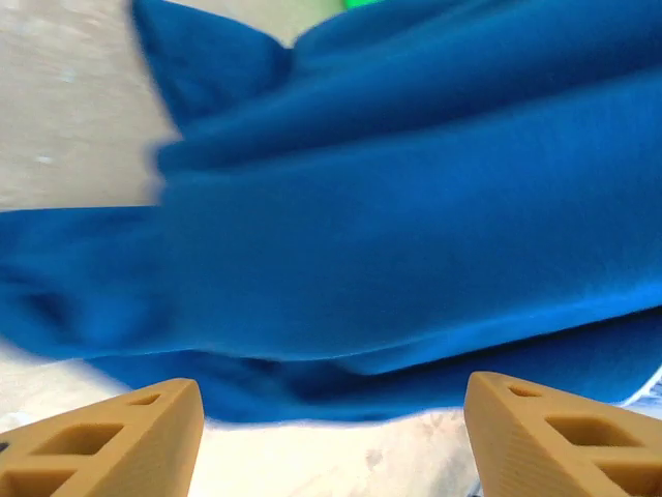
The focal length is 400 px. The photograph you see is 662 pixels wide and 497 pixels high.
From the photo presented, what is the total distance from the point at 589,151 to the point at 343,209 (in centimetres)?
7.8

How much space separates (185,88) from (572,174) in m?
0.24

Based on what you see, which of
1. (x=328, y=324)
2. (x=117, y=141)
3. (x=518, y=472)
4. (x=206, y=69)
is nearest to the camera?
(x=518, y=472)

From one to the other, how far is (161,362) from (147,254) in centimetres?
5.9

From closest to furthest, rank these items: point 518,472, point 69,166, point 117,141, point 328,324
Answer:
1. point 518,472
2. point 328,324
3. point 69,166
4. point 117,141

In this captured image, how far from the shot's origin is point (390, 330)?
14.4cm

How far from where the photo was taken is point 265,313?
6.15 inches

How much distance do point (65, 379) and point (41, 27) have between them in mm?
183

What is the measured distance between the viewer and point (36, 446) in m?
0.06

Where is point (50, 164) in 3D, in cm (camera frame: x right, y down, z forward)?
(-14.1, -4.2, 20.3)

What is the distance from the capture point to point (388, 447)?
0.37 metres

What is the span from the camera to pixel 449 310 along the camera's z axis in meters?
0.14

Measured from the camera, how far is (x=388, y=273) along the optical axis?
142 mm

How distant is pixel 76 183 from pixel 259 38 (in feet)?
0.56

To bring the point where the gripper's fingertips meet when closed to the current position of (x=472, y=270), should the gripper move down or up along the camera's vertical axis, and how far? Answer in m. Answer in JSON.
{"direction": "up", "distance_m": 0.026}

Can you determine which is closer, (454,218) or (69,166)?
(454,218)

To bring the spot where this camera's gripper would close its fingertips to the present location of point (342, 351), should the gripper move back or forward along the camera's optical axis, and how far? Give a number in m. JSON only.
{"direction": "forward", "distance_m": 0.056}

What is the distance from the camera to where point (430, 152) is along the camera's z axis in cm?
13.1

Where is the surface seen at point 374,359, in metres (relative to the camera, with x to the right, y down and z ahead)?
(0.020, 0.048, 0.171)

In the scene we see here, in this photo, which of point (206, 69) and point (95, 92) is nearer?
point (95, 92)

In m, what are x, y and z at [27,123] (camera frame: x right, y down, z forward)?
(-0.149, -0.061, 0.199)

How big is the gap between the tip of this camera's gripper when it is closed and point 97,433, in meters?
0.05

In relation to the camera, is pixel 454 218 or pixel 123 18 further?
pixel 123 18

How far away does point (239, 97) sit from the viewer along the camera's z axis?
0.28 m

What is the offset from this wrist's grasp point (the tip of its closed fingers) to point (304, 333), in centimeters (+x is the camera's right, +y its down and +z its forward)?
(-0.9, -0.1, 5.8)

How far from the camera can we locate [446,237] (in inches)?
5.31

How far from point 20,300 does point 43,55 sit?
0.13 m
